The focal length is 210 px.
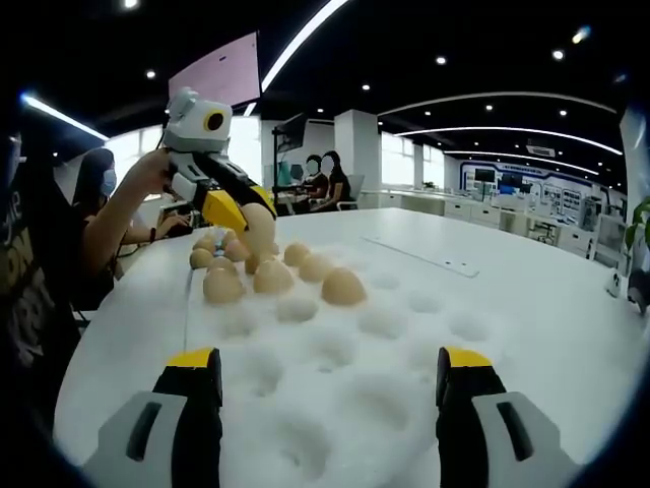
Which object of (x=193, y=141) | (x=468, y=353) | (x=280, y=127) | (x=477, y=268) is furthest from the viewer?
(x=280, y=127)

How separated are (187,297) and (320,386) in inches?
9.12

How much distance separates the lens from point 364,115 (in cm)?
398.6

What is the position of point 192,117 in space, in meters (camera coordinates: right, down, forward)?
(-0.151, -0.150, 0.167)

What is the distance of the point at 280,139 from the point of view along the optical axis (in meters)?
1.896

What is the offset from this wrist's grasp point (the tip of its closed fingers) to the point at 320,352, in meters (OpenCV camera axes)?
(-0.017, 0.011, 0.004)

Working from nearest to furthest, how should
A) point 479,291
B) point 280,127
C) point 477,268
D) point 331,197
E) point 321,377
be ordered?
point 321,377 < point 479,291 < point 477,268 < point 280,127 < point 331,197

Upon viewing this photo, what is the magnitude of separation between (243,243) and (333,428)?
174mm

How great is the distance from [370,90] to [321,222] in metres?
3.916

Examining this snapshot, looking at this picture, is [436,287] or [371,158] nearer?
[436,287]

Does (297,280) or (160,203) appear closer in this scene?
(297,280)

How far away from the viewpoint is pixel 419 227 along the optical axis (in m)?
0.680

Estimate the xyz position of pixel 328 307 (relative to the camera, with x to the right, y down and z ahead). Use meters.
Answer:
(0.000, 0.048, 0.184)

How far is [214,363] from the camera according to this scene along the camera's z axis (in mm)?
77

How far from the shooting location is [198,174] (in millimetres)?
181

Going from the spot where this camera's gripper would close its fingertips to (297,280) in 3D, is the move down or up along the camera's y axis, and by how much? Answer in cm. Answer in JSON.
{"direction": "up", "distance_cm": 2.5}

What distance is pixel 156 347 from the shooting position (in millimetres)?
141

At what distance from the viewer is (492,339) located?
122 mm

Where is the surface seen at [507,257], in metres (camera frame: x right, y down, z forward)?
(0.424, 0.012, 0.378)

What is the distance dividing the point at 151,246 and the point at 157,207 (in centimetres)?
458.2

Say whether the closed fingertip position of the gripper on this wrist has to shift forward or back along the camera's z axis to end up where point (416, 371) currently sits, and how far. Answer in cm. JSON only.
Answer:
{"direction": "back", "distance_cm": 1.9}

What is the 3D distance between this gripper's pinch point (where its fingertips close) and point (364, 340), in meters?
0.021

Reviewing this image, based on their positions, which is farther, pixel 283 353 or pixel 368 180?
pixel 368 180

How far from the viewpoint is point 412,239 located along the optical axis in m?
0.524

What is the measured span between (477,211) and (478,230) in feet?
6.108

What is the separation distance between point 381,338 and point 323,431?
83 mm

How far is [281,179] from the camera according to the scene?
1.932m
